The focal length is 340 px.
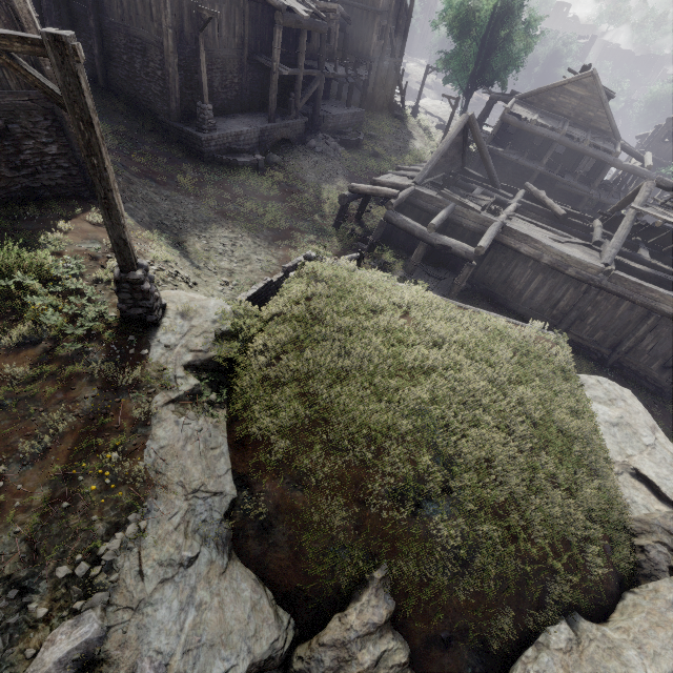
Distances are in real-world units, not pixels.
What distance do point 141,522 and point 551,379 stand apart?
9003mm

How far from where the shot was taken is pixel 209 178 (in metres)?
16.5

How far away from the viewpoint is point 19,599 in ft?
13.3

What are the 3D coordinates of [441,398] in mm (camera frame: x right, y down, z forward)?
(2143, 1260, 6891)

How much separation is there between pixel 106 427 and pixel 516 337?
967 centimetres

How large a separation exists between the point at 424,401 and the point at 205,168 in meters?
16.5

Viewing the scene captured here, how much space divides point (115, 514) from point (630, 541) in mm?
9474

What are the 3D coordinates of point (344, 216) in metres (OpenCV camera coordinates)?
(0.40, -6.15, 17.19)

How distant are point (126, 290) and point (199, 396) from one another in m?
2.61

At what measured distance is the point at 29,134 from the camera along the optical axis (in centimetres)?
903

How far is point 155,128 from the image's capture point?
17.6m

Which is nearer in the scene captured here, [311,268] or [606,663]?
[606,663]

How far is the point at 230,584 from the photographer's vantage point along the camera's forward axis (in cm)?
487

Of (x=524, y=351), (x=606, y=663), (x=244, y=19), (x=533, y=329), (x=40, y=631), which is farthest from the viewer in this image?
(x=244, y=19)

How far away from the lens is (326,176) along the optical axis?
21.3 m

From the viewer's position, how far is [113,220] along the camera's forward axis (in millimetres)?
5898

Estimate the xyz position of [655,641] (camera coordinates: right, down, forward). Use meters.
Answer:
(4.96, 4.75, 5.23)

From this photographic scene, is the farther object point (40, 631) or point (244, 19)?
point (244, 19)

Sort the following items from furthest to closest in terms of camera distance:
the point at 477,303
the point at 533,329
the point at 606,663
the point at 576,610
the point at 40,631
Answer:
the point at 477,303, the point at 533,329, the point at 576,610, the point at 606,663, the point at 40,631

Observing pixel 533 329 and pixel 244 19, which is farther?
pixel 244 19

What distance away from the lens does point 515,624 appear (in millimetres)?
5492

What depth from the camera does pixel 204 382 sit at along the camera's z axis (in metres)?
7.17

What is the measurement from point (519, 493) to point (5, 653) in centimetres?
749
